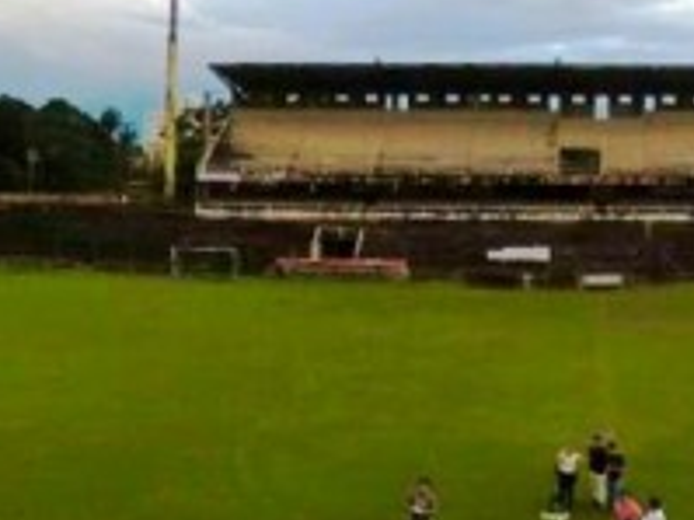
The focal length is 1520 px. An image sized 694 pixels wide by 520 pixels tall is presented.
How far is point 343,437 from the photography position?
98.2 ft

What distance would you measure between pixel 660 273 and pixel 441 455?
36623 millimetres

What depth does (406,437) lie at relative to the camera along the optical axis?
29.9 m

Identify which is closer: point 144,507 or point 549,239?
point 144,507

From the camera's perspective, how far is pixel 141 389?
35.7 m

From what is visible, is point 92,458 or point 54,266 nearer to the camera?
point 92,458

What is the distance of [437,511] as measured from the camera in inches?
939

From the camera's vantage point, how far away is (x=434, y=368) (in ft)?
127

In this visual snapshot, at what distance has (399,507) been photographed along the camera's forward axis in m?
24.3

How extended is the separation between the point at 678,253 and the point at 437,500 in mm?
43260

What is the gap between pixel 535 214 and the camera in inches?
3108

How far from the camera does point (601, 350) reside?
41505 mm

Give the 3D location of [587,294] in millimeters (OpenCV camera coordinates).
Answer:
(9124, 1346, 57369)

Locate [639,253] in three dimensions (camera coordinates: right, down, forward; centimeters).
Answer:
(1262, -28, 6487)

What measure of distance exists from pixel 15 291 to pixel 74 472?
31.5 metres

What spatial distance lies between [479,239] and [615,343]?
26.1 m

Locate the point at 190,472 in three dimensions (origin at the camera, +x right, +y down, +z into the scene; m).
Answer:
(-2.64, 3.66, 27.02)

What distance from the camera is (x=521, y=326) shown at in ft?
155

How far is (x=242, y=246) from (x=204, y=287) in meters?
8.85

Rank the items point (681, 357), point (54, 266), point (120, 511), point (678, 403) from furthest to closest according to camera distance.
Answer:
point (54, 266)
point (681, 357)
point (678, 403)
point (120, 511)

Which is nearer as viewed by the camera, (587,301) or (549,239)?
(587,301)

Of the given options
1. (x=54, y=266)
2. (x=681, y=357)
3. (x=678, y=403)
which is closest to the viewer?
(x=678, y=403)

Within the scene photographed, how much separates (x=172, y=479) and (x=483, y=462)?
213 inches
